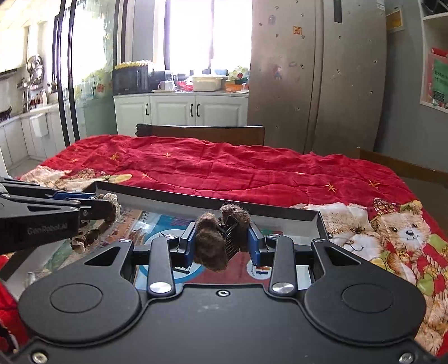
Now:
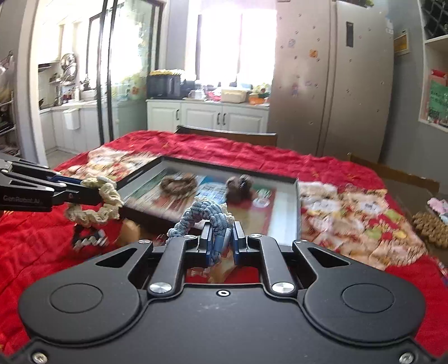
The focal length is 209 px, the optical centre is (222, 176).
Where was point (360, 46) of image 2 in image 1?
[350, 21]
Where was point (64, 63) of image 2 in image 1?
[31, 67]
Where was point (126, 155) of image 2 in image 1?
[62, 177]
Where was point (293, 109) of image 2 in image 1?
[277, 94]
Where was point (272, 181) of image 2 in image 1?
[276, 219]
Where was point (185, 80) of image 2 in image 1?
[153, 71]
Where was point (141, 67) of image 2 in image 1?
[106, 61]
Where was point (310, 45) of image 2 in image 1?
[293, 21]
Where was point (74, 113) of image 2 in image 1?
[41, 119]
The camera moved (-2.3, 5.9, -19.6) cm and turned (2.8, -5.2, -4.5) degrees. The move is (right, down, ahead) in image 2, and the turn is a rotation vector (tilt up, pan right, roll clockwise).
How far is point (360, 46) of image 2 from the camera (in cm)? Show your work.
Match in image 1: (350, 21)
Lens distortion: too large to triangulate
Depth by eye ~ 99.6 cm
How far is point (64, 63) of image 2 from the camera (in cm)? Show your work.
Match in image 1: (31, 67)
Lens distortion: too large to triangulate
Depth by eye ~ 256.8 cm
